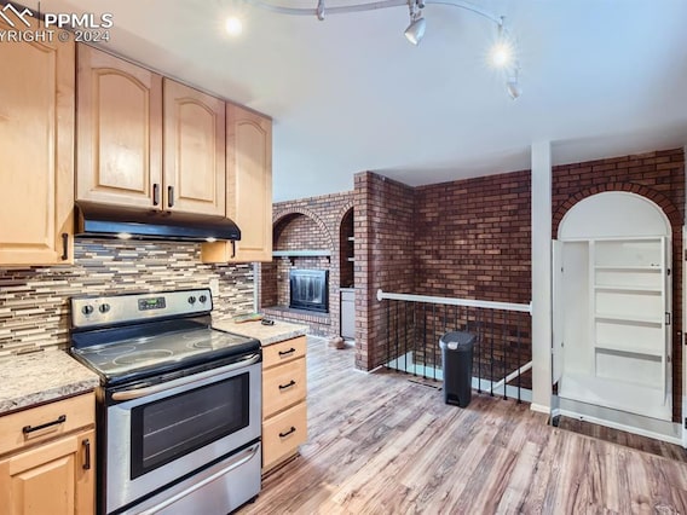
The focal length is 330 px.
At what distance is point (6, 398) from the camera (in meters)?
1.20

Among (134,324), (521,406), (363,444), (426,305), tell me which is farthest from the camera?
(426,305)

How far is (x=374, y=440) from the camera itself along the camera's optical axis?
2.60m

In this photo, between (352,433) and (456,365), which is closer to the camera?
(352,433)

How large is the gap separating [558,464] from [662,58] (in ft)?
8.42

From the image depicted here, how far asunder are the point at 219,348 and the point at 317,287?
4.33 meters

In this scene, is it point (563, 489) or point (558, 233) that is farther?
point (558, 233)

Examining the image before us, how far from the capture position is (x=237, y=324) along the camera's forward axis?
2.41 m

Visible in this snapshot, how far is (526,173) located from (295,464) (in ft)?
13.1

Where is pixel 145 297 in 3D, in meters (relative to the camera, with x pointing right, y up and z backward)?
(-1.22, -0.25, -2.08)

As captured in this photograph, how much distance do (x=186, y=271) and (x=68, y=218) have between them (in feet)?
2.66

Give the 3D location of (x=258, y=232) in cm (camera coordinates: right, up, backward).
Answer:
(-63, 18, -246)

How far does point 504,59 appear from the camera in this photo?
1.62 meters

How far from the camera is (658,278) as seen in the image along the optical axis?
3510mm

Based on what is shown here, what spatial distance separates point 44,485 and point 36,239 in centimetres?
101

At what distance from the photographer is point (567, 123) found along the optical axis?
2.59 m

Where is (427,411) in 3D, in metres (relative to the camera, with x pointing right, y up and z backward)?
(0.79, -1.44, -3.10)

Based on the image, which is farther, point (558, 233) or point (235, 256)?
point (558, 233)

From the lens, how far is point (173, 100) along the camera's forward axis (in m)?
2.00

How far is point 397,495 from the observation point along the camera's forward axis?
6.63ft

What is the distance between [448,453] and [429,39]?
8.75 feet

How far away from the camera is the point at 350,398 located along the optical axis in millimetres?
3378

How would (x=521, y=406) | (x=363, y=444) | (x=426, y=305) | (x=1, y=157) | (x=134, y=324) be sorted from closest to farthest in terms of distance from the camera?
1. (x=1, y=157)
2. (x=134, y=324)
3. (x=363, y=444)
4. (x=521, y=406)
5. (x=426, y=305)
